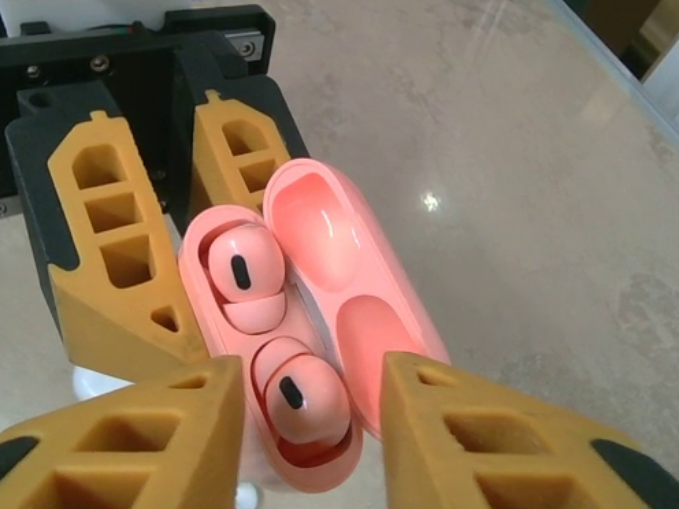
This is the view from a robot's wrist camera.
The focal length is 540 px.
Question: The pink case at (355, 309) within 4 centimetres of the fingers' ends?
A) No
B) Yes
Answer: B

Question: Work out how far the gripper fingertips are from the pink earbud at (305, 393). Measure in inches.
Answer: 0.2 inches

